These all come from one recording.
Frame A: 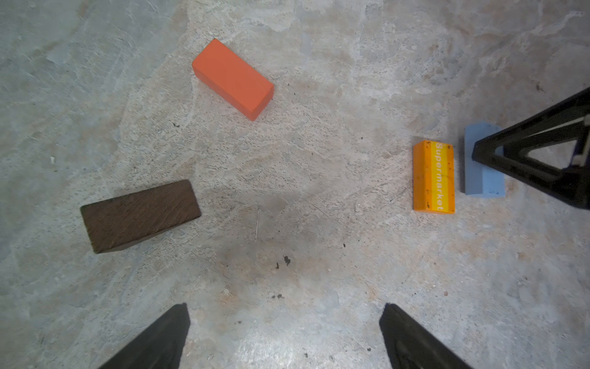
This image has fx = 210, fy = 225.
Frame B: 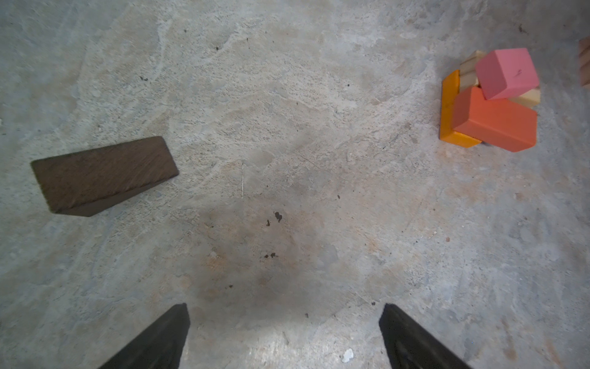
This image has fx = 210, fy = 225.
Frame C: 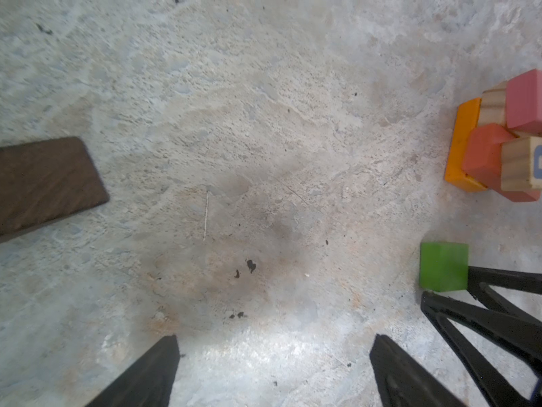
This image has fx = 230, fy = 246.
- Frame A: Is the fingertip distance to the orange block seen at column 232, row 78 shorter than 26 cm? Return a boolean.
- True
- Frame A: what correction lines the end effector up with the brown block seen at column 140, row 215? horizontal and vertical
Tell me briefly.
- 9.8 cm left and 1.3 cm up.
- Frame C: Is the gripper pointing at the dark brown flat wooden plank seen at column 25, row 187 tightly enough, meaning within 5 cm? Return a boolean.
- False
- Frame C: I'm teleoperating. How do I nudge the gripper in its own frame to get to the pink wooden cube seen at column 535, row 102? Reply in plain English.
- 15.8 cm right, 8.4 cm up and 8.9 cm forward in the hand's frame.
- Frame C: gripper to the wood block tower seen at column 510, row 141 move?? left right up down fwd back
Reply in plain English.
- 15.0 cm right, 6.3 cm up and 8.5 cm forward in the gripper frame.
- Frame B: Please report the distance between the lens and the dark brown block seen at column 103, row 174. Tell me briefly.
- Roughly 12.3 cm.
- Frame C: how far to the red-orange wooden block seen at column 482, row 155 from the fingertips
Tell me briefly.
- approx 17.2 cm
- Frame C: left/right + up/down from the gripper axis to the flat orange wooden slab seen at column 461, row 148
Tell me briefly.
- It needs 13.8 cm right and 5.5 cm up.
